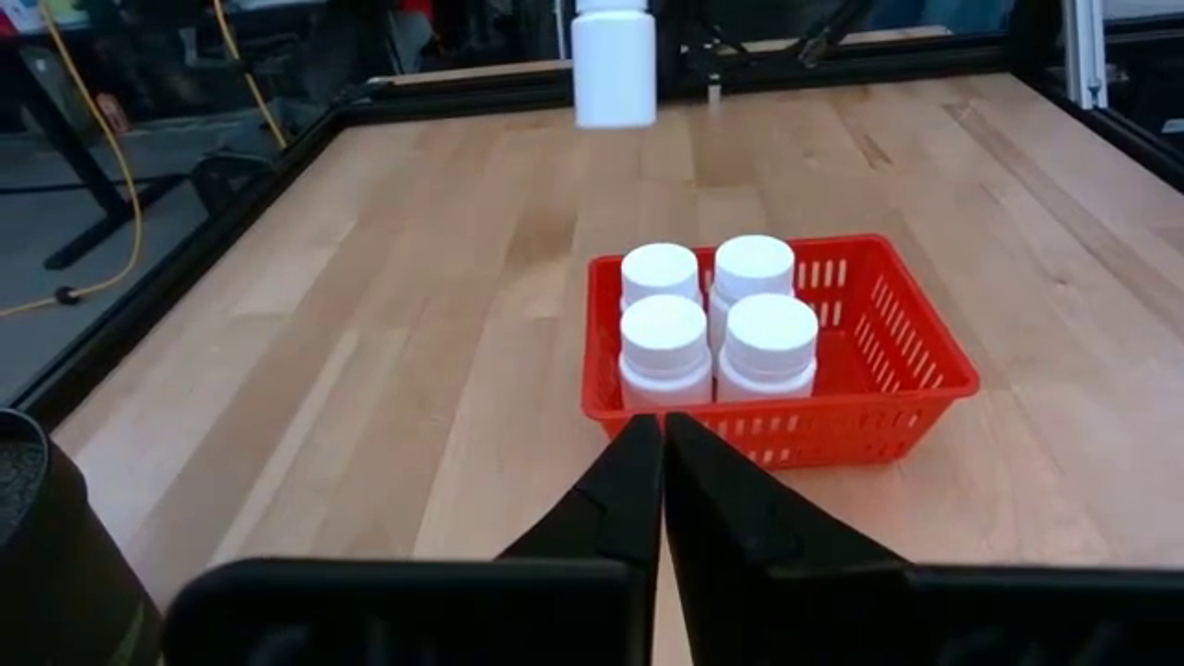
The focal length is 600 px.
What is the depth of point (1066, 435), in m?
0.26
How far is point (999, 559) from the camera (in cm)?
22.2
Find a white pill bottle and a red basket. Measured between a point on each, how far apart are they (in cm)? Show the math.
White pill bottle: at (615, 34), depth ≈ 26.3 cm
Red basket: at (894, 367), depth ≈ 27.6 cm
Offset across the image ≈ 19.6 cm
Depth offset = 27.6 - 26.3 = 1.3 cm
Distance = sqrt(offset across the image^2 + depth offset^2) = sqrt(19.6^2 + 1.3^2) = 19.6 cm
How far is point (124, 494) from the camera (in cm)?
28.8
